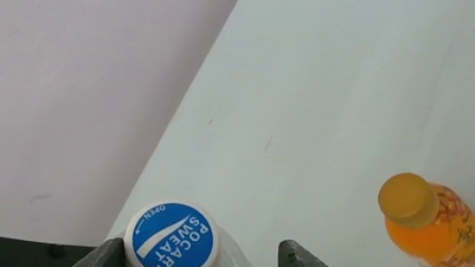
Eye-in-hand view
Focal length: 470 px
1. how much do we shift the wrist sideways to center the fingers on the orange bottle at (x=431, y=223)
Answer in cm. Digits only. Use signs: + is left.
-17.7
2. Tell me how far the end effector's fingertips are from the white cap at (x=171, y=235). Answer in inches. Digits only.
0.5
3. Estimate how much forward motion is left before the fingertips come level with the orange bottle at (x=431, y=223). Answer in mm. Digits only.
127
